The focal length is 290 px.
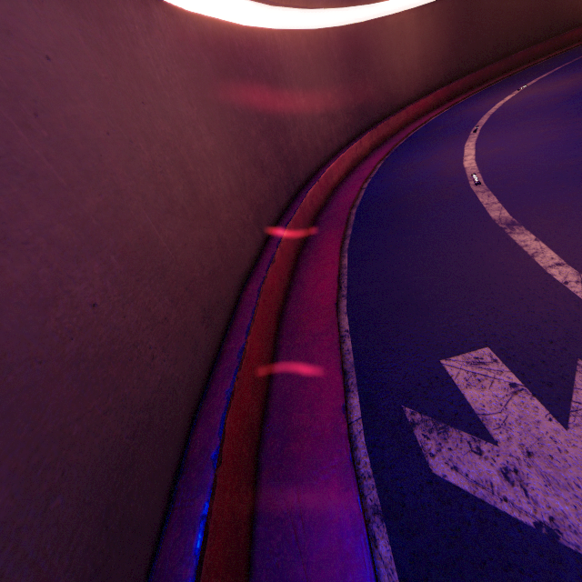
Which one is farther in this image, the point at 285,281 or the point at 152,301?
the point at 285,281

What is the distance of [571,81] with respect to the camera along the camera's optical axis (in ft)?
62.9

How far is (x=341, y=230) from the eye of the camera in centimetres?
1184

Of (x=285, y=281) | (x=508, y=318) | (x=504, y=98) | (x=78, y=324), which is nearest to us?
(x=78, y=324)

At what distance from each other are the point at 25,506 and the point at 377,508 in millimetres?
4012

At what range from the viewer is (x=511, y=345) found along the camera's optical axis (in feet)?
17.8

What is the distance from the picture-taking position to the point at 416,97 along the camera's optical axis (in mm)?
26078

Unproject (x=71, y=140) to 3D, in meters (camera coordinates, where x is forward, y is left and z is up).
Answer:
(3.69, 2.79, 1.91)

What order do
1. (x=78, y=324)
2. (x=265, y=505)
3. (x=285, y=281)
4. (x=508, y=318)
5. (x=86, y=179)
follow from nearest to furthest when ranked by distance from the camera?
(x=78, y=324), (x=86, y=179), (x=265, y=505), (x=508, y=318), (x=285, y=281)

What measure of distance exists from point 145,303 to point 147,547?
9.50ft

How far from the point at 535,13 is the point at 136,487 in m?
47.1

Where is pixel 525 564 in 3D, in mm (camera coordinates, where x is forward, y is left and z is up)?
(3240, -2607, -3043)

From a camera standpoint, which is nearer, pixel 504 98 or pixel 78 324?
pixel 78 324

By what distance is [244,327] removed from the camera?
6273 mm

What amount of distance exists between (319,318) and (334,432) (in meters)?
3.17

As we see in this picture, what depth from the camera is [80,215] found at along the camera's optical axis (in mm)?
3559

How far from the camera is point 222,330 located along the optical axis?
620cm

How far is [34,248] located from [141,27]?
554cm

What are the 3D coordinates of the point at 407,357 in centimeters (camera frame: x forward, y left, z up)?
(596, -240, -137)

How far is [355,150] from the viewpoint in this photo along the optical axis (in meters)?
19.5

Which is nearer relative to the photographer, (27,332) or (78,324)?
(27,332)

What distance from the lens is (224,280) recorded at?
6.84 meters

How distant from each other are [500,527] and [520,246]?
21.8 feet
